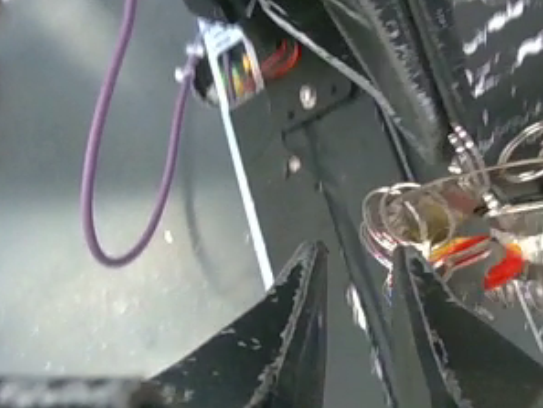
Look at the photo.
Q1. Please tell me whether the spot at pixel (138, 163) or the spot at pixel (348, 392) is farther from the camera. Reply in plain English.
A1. Looks like the spot at pixel (138, 163).

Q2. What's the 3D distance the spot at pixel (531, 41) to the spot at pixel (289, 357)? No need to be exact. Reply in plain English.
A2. 45 cm

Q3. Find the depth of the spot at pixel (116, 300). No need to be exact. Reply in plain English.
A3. 62 cm or so.

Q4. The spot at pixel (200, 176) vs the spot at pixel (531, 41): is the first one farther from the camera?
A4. Yes

